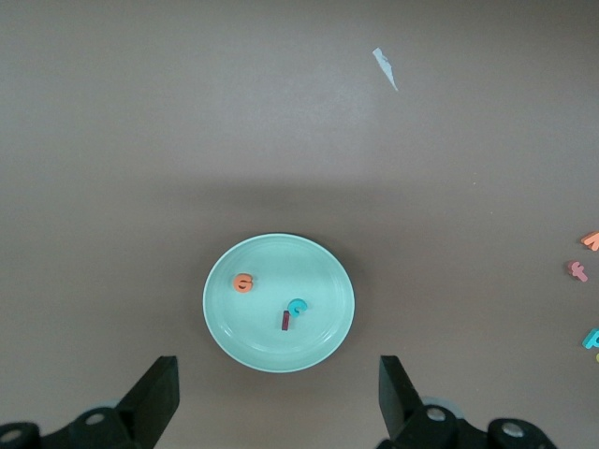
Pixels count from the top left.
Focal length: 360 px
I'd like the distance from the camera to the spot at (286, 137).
44.8 cm
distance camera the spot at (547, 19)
41.8 cm
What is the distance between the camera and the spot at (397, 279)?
49.1 cm
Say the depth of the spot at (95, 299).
49.4 cm
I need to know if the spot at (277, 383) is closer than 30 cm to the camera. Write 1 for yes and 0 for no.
0
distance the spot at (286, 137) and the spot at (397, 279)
23.7 cm
